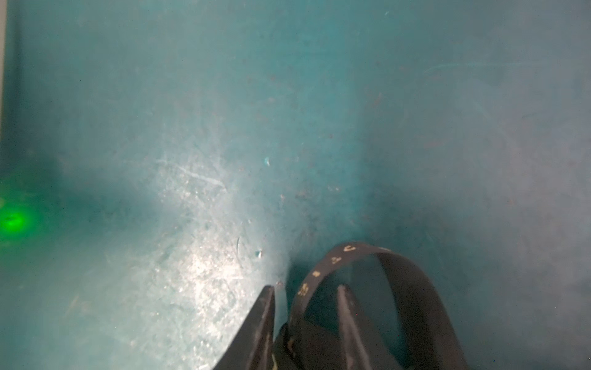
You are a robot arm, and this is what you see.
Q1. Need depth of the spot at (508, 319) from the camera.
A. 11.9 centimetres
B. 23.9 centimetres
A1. A. 11.9 centimetres

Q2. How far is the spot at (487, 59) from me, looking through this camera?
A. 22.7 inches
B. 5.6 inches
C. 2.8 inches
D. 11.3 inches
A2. B. 5.6 inches

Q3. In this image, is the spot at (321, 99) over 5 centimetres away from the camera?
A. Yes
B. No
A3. A. Yes

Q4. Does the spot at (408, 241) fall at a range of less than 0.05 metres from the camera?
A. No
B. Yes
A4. A. No

